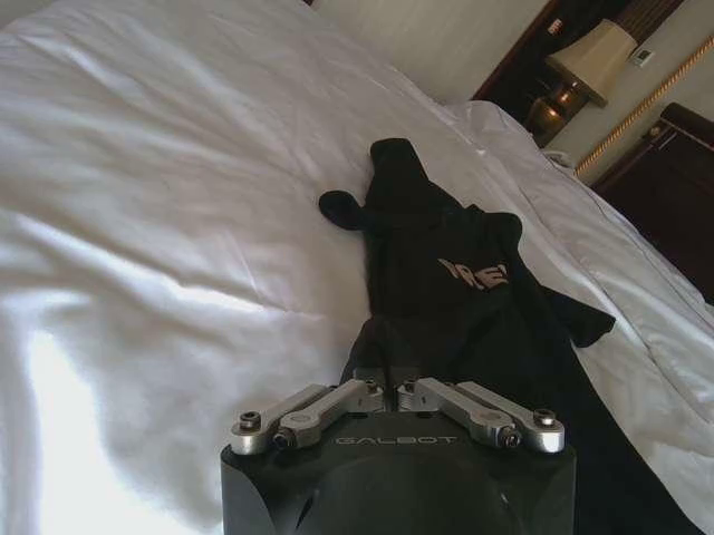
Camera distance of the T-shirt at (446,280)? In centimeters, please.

54.4 cm

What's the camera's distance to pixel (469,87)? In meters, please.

3.627 m

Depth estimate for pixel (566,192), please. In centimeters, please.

121.9 cm

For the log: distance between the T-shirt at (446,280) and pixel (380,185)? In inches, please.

5.9 in

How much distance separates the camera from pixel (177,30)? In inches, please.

22.9 in

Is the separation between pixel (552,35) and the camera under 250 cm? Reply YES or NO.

NO

